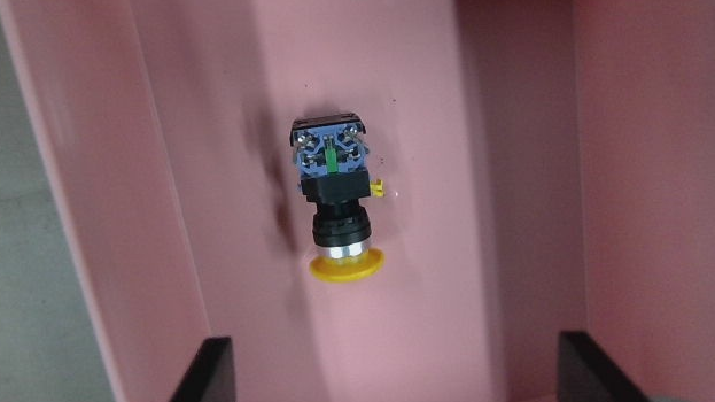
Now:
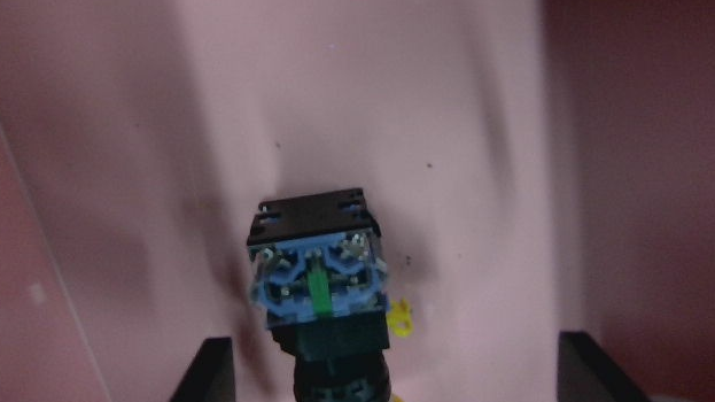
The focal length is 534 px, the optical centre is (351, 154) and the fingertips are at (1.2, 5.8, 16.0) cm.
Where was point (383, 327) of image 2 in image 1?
[367, 181]
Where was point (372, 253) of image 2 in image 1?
[361, 140]
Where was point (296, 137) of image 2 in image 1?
[317, 82]
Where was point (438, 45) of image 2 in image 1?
[399, 30]
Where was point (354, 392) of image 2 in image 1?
[349, 224]
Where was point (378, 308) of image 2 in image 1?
[364, 170]
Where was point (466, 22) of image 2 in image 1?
[414, 16]
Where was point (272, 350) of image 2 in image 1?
[298, 220]
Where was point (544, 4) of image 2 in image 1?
[457, 5]
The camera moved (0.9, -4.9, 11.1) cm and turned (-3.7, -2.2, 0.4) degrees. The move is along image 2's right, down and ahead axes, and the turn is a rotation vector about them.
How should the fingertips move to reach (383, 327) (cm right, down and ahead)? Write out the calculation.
Same point in image 1: (367, 181)
Lens distortion: small
Corrected for the turn = (367, 181) rotated by (3.7, 2.2, -0.4) degrees = (388, 146)
Parallax in y = 146 - 327 = -181 px
Pixels from centre = 146 - 154 = -8 px
Depth = (focal length * move down - pixels from centre * move ahead) / parallax = (534 * (-4.9) - (-8) * 11.1) / (-181) = (-2616.6 - (-88.8)) / (-181) = -2527.8 / (-181) = 14.0 cm
Right of the camera = (x - centre x) * depth / focal length = (383 - 351) * 14.0 / 534 = 0.8 cm
Down from the camera = (y - centre y) * depth / focal length = (327 - 154) * 14.0 / 534 = 4.5 cm
Offset = (right, down, depth) - fingertips = (0.8, 4.5, 14.0) - (1.2, 5.8, 16.0) = (-0.4, -1.3, -2.0) cm
Between the fingers? maybe
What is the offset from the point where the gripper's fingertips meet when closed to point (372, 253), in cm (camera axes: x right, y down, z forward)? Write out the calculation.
Same point in image 1: (361, 140)
Lens distortion: small
Corrected for the turn = (361, 140) rotated by (3.7, 2.2, -0.4) degrees = (381, 105)
Parallax in y = 105 - 253 = -148 px
Pixels from centre = 105 - 154 = -49 px
Depth = (focal length * move down - pixels from centre * move ahead) / parallax = (534 * (-4.9) - (-49) * 11.1) / (-148) = (-2616.6 - (-543.9)) / (-148) = -2072.7 / (-148) = 14.0 cm
Right of the camera = (x - centre x) * depth / focal length = (372 - 351) * 14.0 / 534 = 0.6 cm
Down from the camera = (y - centre y) * depth / focal length = (253 - 154) * 14.0 / 534 = 2.6 cm
Offset = (right, down, depth) - fingertips = (0.6, 2.6, 14.0) - (1.2, 5.8, 16.0) = (-0.6, -3.2, -2.0) cm
Between the fingers? no
